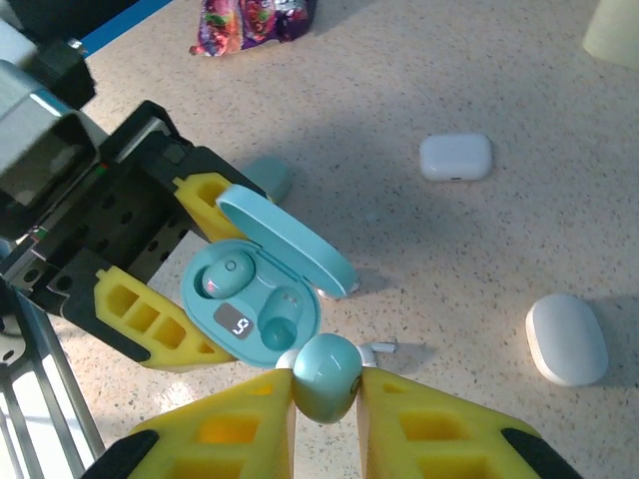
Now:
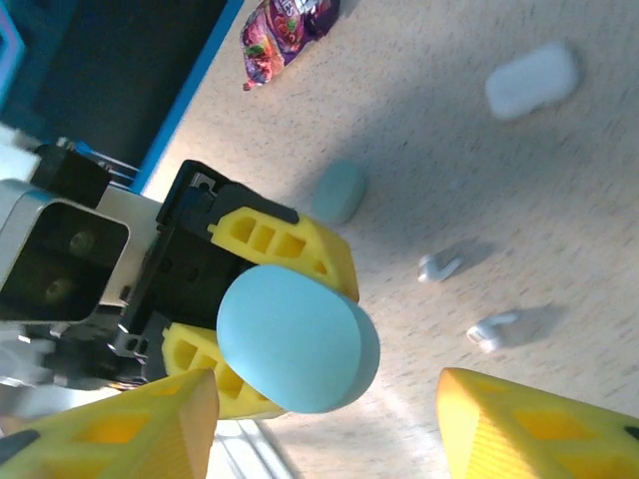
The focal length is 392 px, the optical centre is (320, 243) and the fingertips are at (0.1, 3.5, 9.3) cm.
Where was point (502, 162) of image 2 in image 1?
[416, 212]
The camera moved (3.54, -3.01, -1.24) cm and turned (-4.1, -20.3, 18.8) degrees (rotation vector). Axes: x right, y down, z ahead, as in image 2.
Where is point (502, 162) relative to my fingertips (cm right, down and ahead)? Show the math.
Same point in image 1: (416, 212)
Lens distortion: small
Corrected for the turn = (416, 212) rotated by (4.1, 20.3, -18.8) degrees = (560, 116)
Parallax in x = 560 - 502 = 58 px
Pixels from centre = 560 - 320 = 240 px
Depth = (focal length × move right - pixels from centre × move ahead) / parallax = (392 × 3.54 - 240 × (-1.24)) / 58 = (1387.68 - (-297.6)) / 58 = 1685.28 / 58 = 29.1 cm
Right of the camera = (x - centre x) × depth / focal length = (502 - 320) × 29.1 / 392 = 13.5 cm
Down from the camera = (y - centre y) × depth / focal length = (162 - 243) × 29.1 / 392 = -6.0 cm
Offset = (right, down, depth) - fingertips = (13.5, -6.0, 29.1) - (0.1, 3.5, 9.3) = (13.4, -9.5, 19.8) cm
Between the fingers? no
